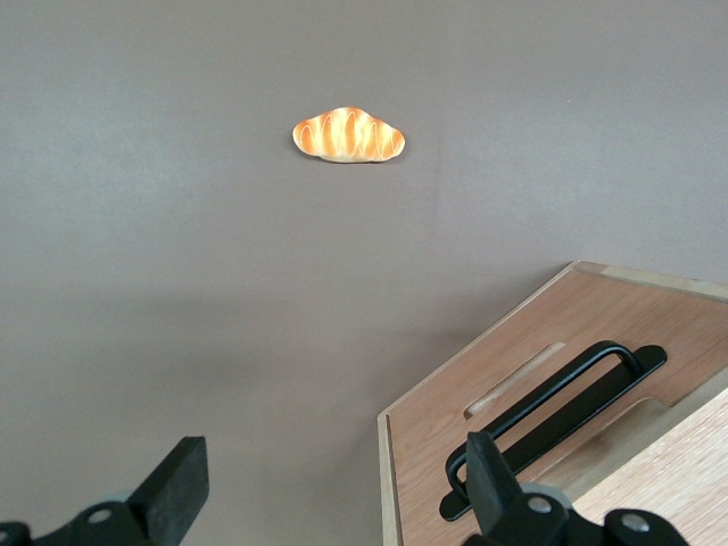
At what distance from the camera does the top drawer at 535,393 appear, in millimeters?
328
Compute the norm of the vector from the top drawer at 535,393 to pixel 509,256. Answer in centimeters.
27.6
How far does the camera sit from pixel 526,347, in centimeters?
47.3
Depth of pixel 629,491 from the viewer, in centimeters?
26.8
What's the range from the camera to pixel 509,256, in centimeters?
57.2
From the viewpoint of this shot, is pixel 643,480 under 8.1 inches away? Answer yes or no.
no
